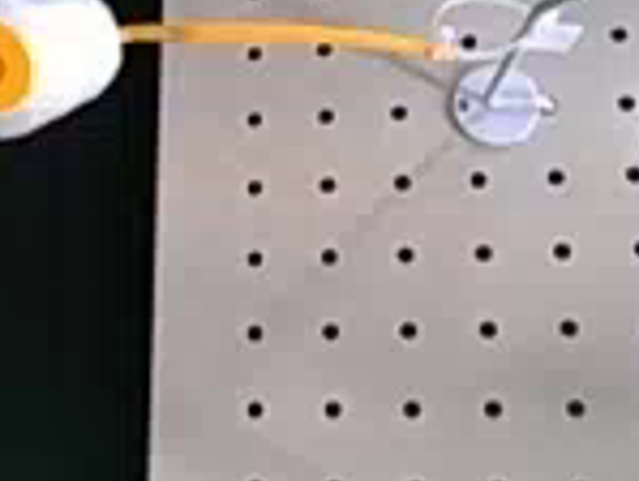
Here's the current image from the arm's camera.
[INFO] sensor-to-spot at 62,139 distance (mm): 399
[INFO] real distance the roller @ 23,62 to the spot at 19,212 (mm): 146
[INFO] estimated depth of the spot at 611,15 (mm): 382
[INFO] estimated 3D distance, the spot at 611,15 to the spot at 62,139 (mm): 233
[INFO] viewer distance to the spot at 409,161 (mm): 370
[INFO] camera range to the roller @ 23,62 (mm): 258
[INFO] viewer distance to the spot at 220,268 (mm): 362
